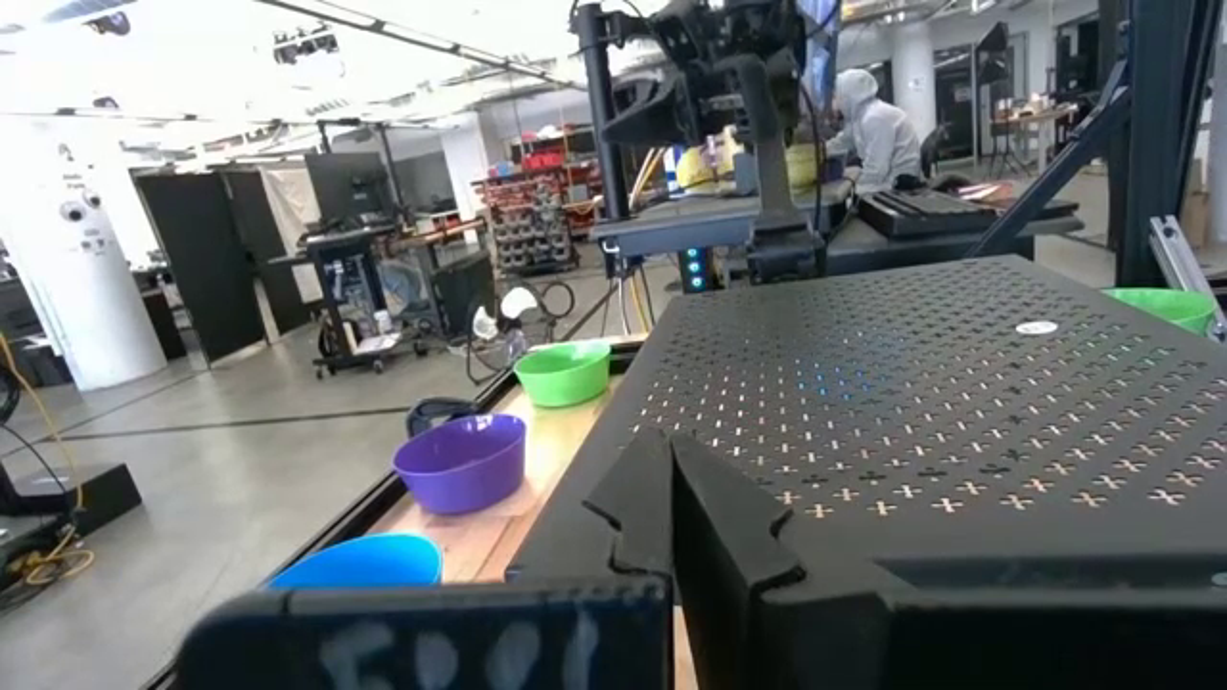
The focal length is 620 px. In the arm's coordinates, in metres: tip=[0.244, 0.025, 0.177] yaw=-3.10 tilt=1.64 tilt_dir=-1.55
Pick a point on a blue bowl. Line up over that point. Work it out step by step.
Blue bowl: at (380, 558)
Spot straight below the gripper: below the image
Error right in the image ≈ -0.195 m
Error up in the image ≈ 0.245 m
Image right, in the arm's axes = (cos(yaw), sin(yaw)) = (cos(-3.10), sin(-3.10)) = (-0.999, -0.042)
Image up, in the arm's axes = (-sin(yaw), cos(yaw)) = (0.042, -0.999)
Move = error right × image right + error up × image up = -0.195 × (-0.999, -0.042) + 0.245 × (0.042, -0.999) = (0.205, -0.237) m
New position = tip + move = (0.244, 0.025) + (0.205, -0.237) = (0.449, -0.212) m
Distance to move = √(0.205² + (-0.237)²) = 0.313 m
Lined up before moving (within 0.02 m)? 0.313 ≥ 0.02, so no
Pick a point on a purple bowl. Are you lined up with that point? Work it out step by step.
Purple bowl: at (466, 478)
Spot straight below the gripper: below the image
Error right in the image ≈ -0.152 m
Error up in the image ≈ 0.317 m
Image right, in the arm's axes = (cos(yaw), sin(yaw)) = (cos(-3.10), sin(-3.10)) = (-0.999, -0.042)
Image up, in the arm's axes = (-sin(yaw), cos(yaw)) = (0.042, -0.999)
Move = error right × image right + error up × image up = -0.152 × (-0.999, -0.042) + 0.317 × (0.042, -0.999) = (0.165, -0.310) m
New position = tip + move = (0.244, 0.025) + (0.165, -0.310) = (0.409, -0.285) m
Distance to move = √(0.165² + (-0.310)²) = 0.351 m
Lined up (within 0.02 m)? 0.351 ≥ 0.02, so no
